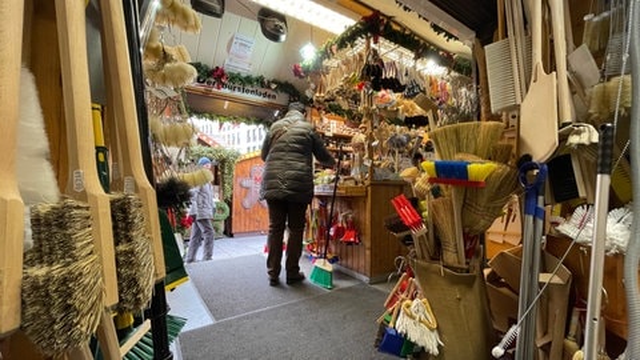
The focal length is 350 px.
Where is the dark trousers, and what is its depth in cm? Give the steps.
Location: (278, 236)
Edges: (278, 276), (288, 202)
Apparent span = sqrt((288 - 278)**2 + (276 - 202)**2) = 75 px
True span ~ 74.0 cm
Depth = focal length * true span / apparent span = 350 * 74.0 / 75 = 345.3 cm
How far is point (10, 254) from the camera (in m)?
0.93
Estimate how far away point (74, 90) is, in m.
1.05
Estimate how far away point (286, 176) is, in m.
3.36
